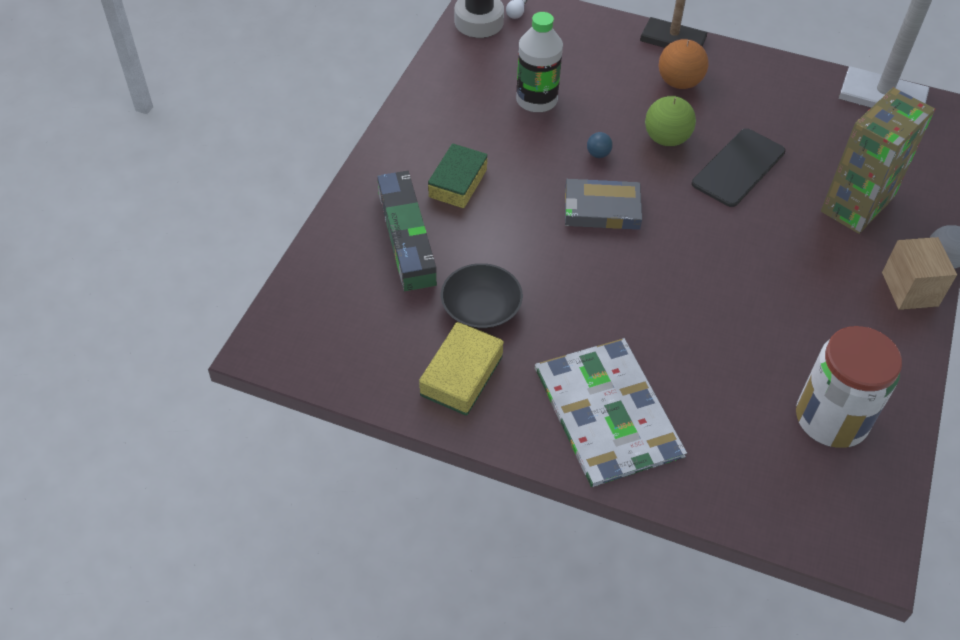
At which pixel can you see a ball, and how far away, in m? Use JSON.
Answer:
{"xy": [599, 145], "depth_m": 1.542}

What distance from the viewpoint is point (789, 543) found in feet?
3.94

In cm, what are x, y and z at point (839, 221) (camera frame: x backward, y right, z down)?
(-149.9, 50.2, -13.8)

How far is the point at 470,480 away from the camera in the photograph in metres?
2.23

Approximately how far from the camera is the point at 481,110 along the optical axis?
1.63 metres

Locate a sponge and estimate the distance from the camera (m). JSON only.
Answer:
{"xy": [461, 368], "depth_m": 1.298}

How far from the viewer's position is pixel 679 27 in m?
1.71

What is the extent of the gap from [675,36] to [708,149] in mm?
245

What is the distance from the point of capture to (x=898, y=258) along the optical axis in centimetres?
139.7

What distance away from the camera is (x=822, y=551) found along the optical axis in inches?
47.14

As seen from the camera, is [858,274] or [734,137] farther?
[734,137]

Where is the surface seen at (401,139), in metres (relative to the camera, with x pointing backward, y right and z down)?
(-1.588, -0.116, -0.267)

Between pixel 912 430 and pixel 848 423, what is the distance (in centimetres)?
12.0

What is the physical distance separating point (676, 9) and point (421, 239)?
0.61m

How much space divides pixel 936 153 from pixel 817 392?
0.57m

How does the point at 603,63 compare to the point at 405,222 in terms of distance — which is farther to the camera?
the point at 603,63

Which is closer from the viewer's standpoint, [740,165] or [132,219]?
[740,165]

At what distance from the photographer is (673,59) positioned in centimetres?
161.9

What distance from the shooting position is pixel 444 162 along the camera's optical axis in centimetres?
151.5
